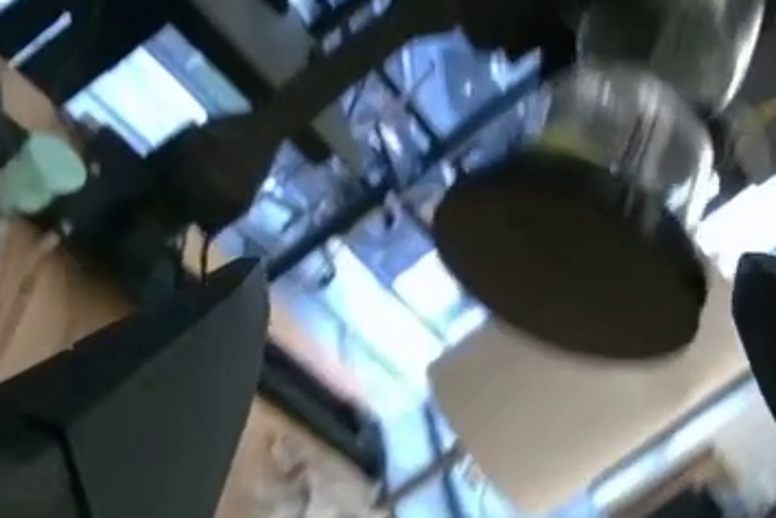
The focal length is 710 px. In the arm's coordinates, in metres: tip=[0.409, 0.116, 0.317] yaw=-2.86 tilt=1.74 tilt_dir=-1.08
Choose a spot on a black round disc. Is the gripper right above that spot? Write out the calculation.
Black round disc: pixel (593, 283)
Where the gripper would land: (517, 279)
Gap right in the picture ~ 0.007 m
Gap up in the picture ~ -0.002 m
Picture right, in the arm's axes = (cos(yaw), sin(yaw)) = (cos(-2.86), sin(-2.86)) = (-0.961, -0.278)
Picture up, in the arm's axes = (-sin(yaw), cos(yaw)) = (0.278, -0.961)
Move = gap right * picture right + gap up * picture up = 0.007 * (-0.961, -0.278) + (-0.002) * (0.278, -0.961) = (-0.007, 0.000) m
Target = tip + move = (0.409, 0.116) + (-0.007, 0.000) = (0.402, 0.116) m
Distance to move = sqrt((-0.007)**2 + 0.000**2) = 0.007 m
Lined up (within 0.02 m)? 0.007 < 0.02, so yes
